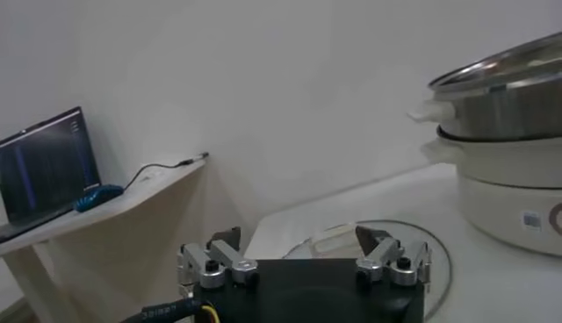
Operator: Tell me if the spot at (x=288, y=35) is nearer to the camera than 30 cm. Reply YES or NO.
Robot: NO.
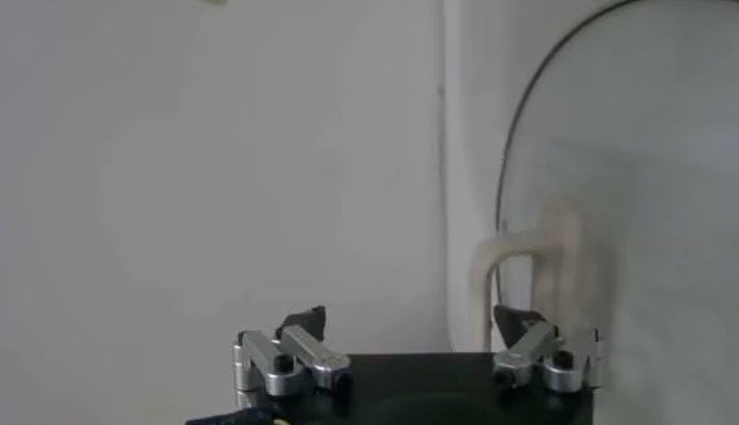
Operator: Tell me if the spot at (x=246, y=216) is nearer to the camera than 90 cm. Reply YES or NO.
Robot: YES.
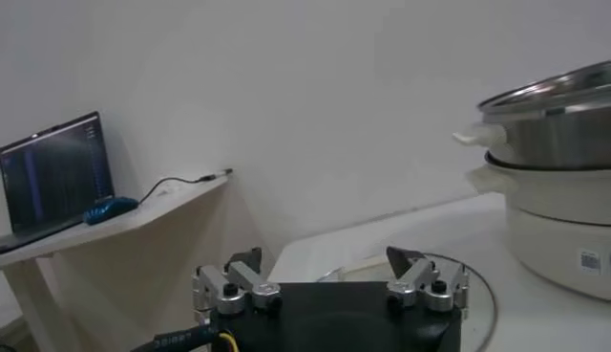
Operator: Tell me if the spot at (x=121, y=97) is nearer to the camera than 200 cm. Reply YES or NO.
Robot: YES.
